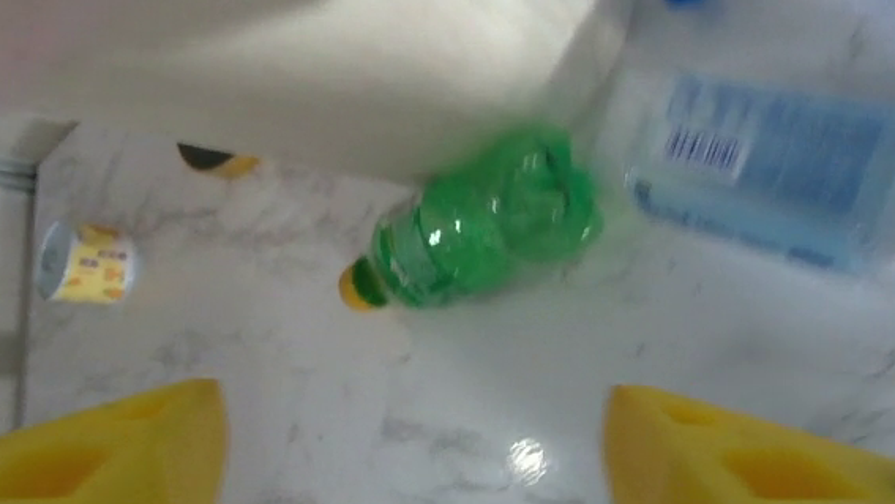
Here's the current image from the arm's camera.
Q: In a horizontally flipped copy of this photo, which side would the yellow cap at (346, 288) be on compared with the bottle at (515, 209), left or right?
A: right
Q: Suppose the wrist-camera picture is spun 180 degrees. Of the bottle at (515, 209) or the yellow cap at (346, 288), which ends up closer to the image's bottom?
A: the bottle
Q: Which side of the yellow cap at (346, 288), right or left, should a spoon go if it must sit between the yellow cap at (346, 288) and the bottle at (515, 209) in the picture?
A: right
Q: Sweeping upward from the bottom border of the picture, would the bottle at (515, 209) be reached before the yellow cap at (346, 288)?
A: no
